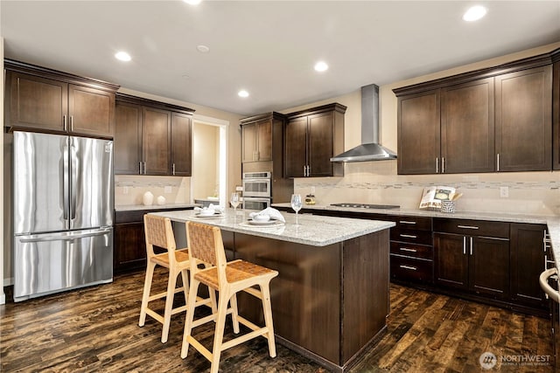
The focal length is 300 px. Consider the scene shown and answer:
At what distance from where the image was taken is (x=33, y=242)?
317 centimetres

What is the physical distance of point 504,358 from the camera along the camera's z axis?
6.75ft

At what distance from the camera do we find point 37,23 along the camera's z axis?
2635 millimetres

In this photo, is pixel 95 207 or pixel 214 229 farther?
pixel 95 207

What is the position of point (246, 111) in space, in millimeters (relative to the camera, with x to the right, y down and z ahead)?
(-661, -1478, 5805)

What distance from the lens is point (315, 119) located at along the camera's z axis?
15.9ft

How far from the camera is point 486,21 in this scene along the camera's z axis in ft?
8.57

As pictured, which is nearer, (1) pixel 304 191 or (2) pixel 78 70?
(2) pixel 78 70

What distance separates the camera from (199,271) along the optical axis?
6.96 ft

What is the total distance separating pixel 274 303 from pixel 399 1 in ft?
8.43

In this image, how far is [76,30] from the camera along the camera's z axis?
2744 millimetres

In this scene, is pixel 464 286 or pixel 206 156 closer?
pixel 464 286

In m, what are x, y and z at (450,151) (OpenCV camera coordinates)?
(2.01, -0.41, 3.49)

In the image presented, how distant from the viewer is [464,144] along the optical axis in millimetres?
3391

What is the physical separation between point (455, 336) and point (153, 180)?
4.45m

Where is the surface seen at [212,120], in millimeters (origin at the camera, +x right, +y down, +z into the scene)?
(-1284, -1259, 5598)

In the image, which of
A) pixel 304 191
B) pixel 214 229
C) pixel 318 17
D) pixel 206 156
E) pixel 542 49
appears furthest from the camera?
pixel 206 156

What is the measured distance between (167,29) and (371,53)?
2115mm

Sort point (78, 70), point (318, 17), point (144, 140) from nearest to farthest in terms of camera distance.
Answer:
point (318, 17), point (78, 70), point (144, 140)

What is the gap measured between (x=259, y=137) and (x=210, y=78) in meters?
1.58

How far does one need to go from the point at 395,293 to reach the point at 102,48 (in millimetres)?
4131

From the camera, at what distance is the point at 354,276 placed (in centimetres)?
201

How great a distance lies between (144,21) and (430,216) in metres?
3.47
